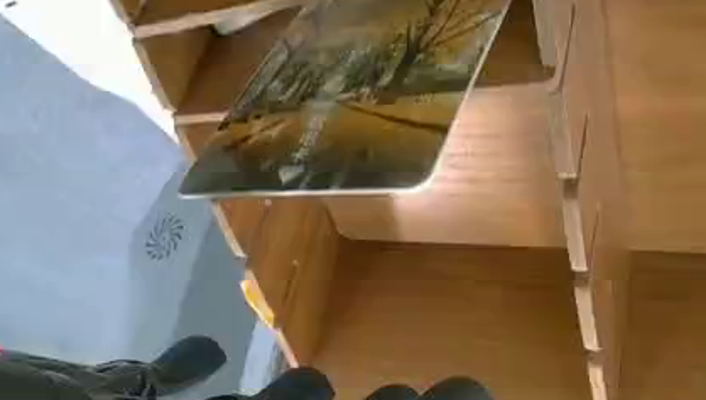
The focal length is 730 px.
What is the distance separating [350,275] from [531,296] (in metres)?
0.063

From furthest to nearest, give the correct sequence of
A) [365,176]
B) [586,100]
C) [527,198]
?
[527,198] > [586,100] > [365,176]

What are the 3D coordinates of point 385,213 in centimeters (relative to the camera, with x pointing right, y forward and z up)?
(1.0, 25.2, -0.5)

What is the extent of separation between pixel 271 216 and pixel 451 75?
0.113 meters

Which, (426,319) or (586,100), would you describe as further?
(426,319)

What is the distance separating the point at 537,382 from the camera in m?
0.216

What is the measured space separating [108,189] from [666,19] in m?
2.501

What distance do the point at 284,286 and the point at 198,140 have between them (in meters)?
0.064

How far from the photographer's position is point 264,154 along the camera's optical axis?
0.137m

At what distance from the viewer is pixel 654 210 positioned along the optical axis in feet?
0.698

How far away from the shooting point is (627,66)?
187mm

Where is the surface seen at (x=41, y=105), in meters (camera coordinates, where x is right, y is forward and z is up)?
(-0.928, 2.097, 0.283)

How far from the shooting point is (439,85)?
0.131 m

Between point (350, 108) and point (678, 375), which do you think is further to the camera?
point (678, 375)

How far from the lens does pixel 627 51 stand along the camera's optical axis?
7.27 inches

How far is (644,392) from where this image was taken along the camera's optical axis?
0.665ft

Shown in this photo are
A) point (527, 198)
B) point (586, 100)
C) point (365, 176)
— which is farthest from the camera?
point (527, 198)

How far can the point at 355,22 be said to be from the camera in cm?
16.1

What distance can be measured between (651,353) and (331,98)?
0.124m

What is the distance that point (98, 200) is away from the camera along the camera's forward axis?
102.10 inches

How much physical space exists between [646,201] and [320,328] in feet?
0.365

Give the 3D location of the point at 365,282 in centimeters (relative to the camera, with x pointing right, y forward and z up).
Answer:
(0.4, 25.7, -2.9)

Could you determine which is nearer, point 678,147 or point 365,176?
point 365,176
